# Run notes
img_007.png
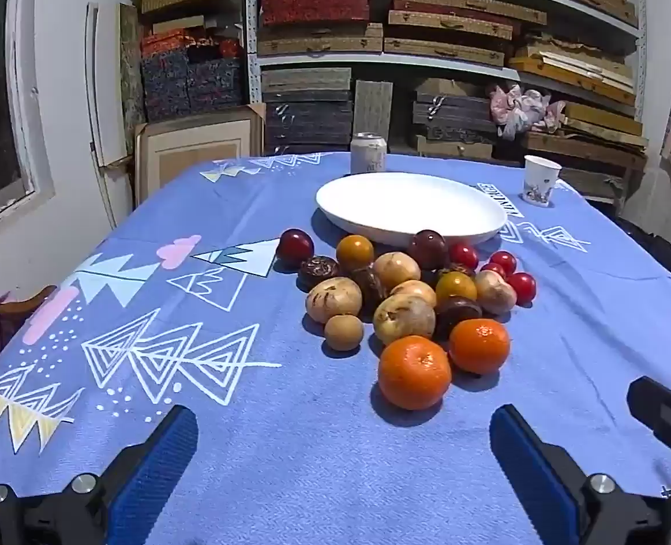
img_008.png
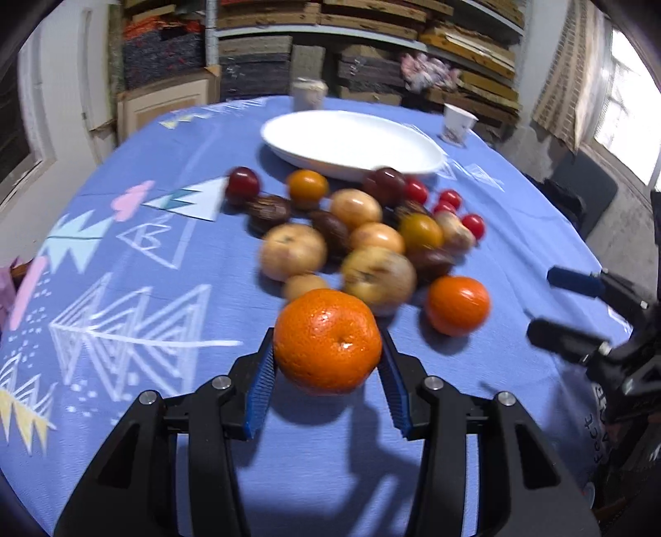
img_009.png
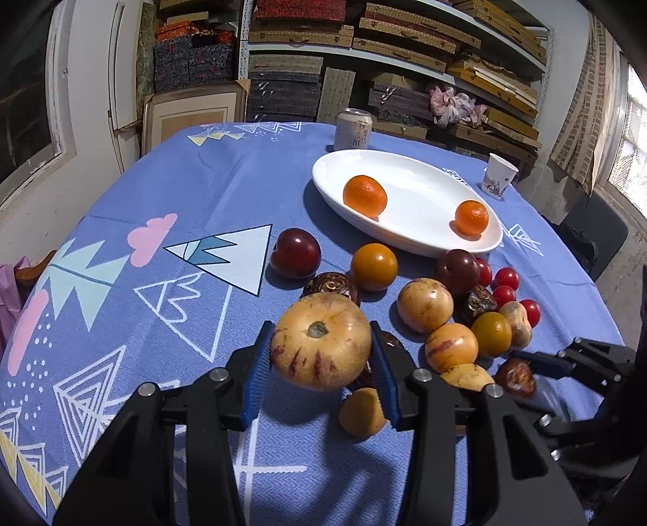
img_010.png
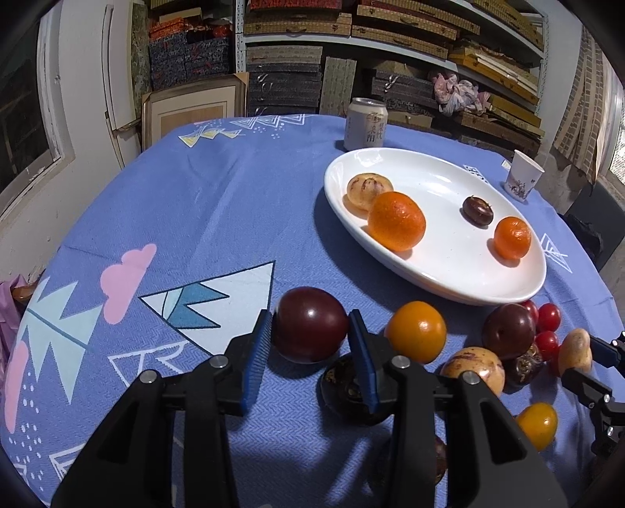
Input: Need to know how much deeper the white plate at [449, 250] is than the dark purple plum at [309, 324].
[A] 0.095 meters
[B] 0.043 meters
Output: A
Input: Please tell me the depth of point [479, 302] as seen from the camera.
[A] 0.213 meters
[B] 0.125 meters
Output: B
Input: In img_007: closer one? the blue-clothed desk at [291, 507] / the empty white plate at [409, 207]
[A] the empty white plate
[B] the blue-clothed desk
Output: B
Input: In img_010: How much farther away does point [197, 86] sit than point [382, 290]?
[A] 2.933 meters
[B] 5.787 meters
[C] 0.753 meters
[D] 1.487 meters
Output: C
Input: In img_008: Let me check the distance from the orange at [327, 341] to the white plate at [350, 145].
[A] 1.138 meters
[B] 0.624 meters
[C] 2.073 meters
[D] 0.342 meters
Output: D
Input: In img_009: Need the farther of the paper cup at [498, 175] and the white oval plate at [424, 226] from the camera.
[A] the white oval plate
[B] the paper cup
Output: B
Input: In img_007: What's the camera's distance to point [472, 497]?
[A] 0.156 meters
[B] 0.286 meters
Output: A
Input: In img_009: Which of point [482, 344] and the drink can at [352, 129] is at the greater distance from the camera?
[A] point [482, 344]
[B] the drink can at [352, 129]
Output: B
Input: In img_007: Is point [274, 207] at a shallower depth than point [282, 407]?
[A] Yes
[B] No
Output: B
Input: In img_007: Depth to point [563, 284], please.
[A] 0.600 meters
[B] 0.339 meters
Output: B
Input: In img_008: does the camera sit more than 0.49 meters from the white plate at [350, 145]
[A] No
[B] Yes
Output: A
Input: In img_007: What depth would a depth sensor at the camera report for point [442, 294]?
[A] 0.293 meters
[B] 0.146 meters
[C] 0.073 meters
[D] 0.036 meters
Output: A
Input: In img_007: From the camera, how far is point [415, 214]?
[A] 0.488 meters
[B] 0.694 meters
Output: A
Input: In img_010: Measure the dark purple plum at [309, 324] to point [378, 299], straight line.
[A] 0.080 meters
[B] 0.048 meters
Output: A
